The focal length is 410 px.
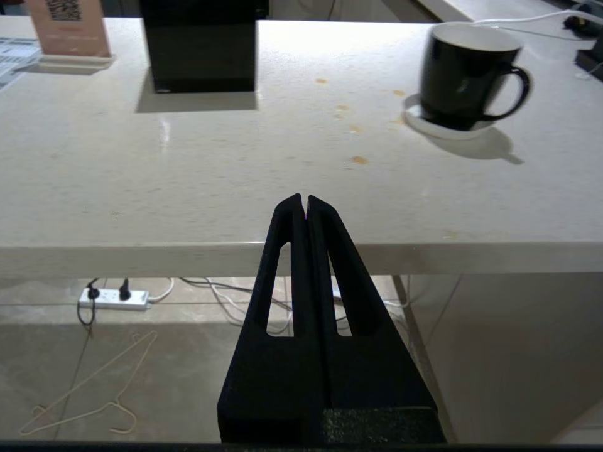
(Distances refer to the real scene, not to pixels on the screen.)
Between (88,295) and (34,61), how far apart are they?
86.3cm

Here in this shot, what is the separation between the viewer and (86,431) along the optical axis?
990 mm

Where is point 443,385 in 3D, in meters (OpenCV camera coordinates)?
(0.361, 0.410, 1.067)

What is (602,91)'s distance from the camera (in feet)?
2.017

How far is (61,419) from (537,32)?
4.600 ft

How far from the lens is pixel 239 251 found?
1.086 feet

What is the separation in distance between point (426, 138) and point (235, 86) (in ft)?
0.822

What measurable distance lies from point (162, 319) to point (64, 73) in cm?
86.4

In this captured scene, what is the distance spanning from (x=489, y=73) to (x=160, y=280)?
118.2 centimetres

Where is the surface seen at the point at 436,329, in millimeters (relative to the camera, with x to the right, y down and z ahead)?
(350, 273, 1094)

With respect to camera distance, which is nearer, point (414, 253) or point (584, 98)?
point (414, 253)

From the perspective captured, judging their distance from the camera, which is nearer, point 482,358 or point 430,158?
point 430,158

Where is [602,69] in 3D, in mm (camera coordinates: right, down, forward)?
(445, -233, 644)

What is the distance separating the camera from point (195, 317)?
4.121 ft

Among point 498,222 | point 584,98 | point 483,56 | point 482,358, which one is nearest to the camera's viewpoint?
point 498,222

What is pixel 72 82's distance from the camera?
53.0 cm

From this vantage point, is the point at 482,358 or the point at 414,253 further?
the point at 482,358

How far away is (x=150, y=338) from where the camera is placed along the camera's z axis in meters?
1.193

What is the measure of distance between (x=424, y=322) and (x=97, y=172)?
3.316 ft

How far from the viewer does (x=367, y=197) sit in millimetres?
388

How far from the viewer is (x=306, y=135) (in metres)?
0.466

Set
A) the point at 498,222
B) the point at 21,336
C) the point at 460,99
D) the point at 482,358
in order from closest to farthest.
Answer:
the point at 498,222, the point at 460,99, the point at 482,358, the point at 21,336

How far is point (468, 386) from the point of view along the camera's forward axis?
94.4 centimetres
